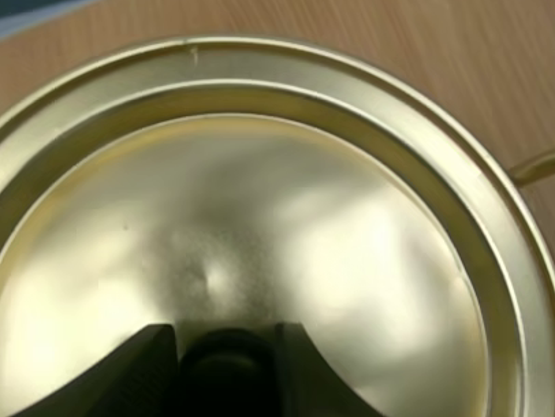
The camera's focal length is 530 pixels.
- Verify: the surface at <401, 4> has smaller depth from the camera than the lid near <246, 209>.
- No
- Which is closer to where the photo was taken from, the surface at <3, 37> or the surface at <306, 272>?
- The surface at <306, 272>
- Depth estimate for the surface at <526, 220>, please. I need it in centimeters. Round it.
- 13 cm
